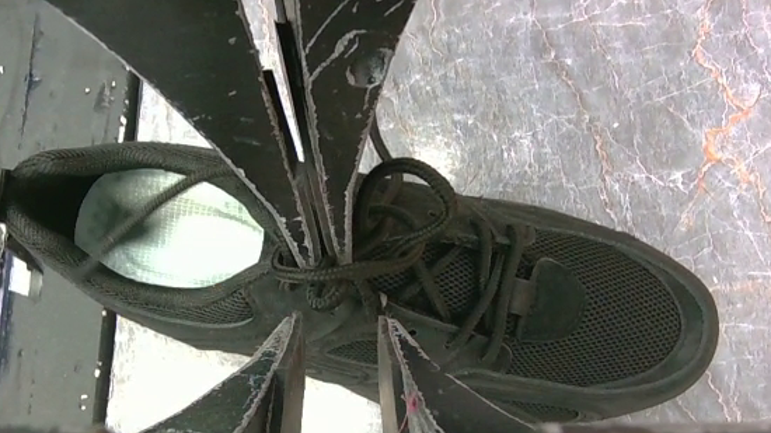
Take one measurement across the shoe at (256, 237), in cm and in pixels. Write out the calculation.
Real span ≈ 25.5 cm
Edge pixels: (16, 166), (703, 371)
Apparent span = √((703 - 16)² + (371 - 166)²) = 717 px
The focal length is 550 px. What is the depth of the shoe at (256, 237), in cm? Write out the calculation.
Distance = focal length · real span / apparent span = 550 · 25.5 / 717 = 19.6 cm
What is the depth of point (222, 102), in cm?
9.5
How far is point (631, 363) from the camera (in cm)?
20.1
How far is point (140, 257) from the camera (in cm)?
24.2
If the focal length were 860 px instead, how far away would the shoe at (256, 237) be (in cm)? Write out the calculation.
Distance = focal length · real span / apparent span = 860 · 25.5 / 717 = 30.6 cm
